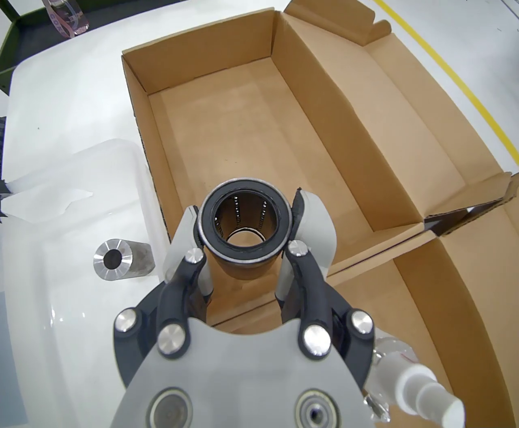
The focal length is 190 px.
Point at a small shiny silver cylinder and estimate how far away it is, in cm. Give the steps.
Location: (118, 259)
Endpoints: (120, 239), (126, 278)
Size in pixels = √((126 − 120)² + (278 − 239)²) = 39 px
Real size ≈ 3.6 cm
Distance = focal length × real size / size in pixels = 190 × 3.6 / 39 = 17.5 cm
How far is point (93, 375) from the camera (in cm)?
18.5
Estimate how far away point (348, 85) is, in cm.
21.2
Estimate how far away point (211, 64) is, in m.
0.274
